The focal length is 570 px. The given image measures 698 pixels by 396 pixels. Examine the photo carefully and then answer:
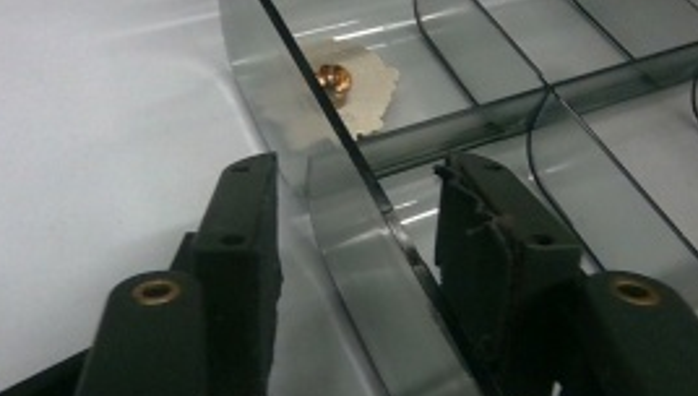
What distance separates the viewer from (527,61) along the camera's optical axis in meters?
0.138

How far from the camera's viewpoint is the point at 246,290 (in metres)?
0.067

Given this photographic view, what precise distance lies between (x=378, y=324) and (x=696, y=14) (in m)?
0.128

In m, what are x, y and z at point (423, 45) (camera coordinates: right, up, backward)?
(0.022, 0.046, -0.172)

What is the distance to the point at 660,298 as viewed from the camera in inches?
2.52

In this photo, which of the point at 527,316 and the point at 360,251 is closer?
the point at 527,316

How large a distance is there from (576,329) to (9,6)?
0.177 metres

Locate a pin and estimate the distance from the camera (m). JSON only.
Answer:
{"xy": [337, 79], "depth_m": 0.149}

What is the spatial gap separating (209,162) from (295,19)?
52mm

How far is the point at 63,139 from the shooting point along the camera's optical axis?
139mm

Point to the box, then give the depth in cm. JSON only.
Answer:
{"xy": [381, 300], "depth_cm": 9.8}

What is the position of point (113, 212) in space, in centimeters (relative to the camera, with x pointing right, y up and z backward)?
(-5.6, -0.3, -12.9)

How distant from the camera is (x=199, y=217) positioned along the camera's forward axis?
13.1 cm

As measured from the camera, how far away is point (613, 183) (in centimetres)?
12.5

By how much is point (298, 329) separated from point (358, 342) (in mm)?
13

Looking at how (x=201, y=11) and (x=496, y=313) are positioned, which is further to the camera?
(x=201, y=11)

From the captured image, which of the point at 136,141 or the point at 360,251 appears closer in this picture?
the point at 360,251

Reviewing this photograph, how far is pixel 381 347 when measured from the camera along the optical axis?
0.108 metres

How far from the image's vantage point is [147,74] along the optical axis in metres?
0.154
